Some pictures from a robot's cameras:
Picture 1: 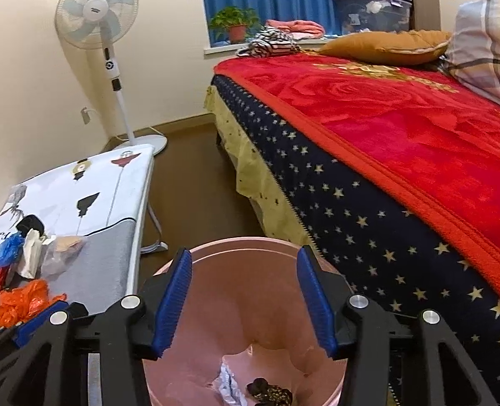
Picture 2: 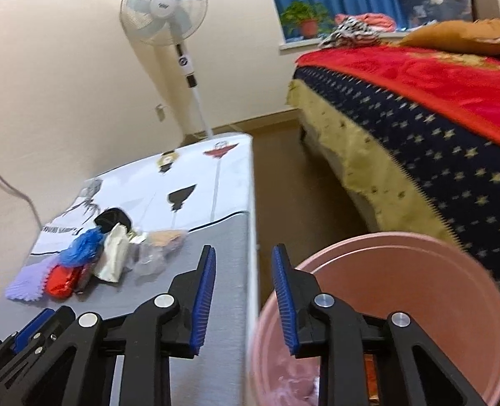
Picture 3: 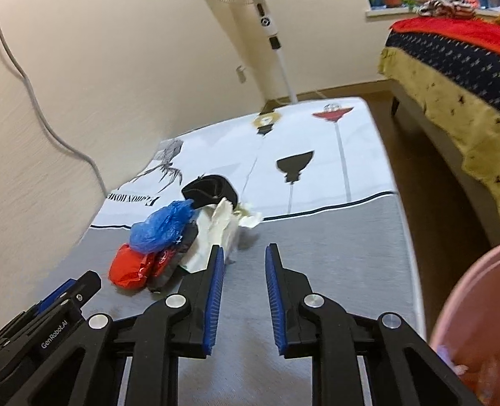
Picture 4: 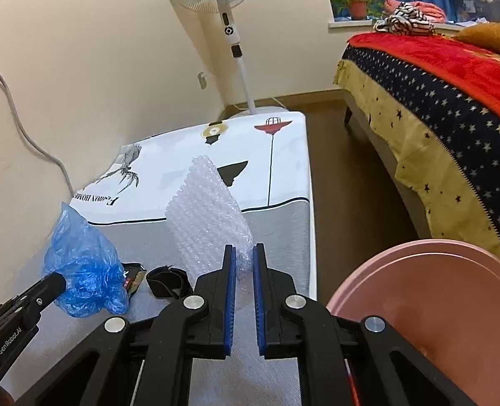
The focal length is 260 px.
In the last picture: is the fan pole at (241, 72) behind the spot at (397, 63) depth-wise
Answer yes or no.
Yes.

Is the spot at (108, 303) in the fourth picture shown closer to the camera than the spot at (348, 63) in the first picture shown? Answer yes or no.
Yes.

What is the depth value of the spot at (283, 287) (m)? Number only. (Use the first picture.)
0.342

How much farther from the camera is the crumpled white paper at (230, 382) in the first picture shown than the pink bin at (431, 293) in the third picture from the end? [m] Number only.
0.143

